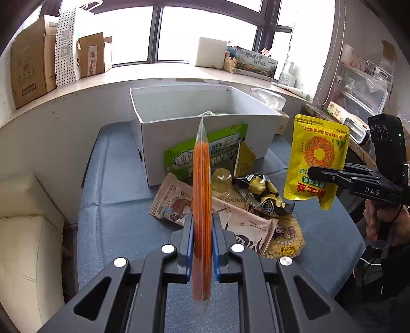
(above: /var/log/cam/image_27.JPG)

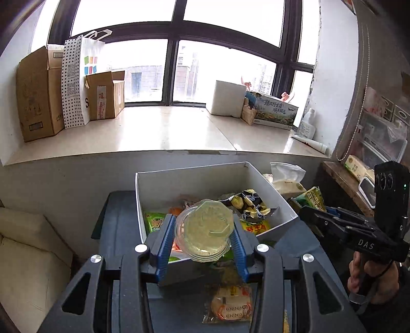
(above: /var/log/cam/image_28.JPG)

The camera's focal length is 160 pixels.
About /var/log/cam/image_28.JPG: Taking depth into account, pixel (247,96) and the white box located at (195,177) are 23 inches apart.
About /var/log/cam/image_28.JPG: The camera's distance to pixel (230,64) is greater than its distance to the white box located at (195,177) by 15 inches.
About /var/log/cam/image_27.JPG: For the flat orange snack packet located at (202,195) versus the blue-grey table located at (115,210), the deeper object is the blue-grey table.
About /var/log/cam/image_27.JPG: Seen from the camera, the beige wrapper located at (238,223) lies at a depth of 8 inches.
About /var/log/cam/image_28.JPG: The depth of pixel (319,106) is 23 inches.
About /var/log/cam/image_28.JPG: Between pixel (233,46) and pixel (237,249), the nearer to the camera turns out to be pixel (237,249).
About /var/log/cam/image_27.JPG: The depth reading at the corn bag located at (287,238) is 8 inches.
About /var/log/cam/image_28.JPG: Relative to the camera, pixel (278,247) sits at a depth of 13 inches.
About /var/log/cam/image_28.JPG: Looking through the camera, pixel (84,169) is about 14 inches away.
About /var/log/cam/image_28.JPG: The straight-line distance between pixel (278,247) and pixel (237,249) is 13 inches.
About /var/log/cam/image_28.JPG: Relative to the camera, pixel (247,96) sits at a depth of 28 inches.
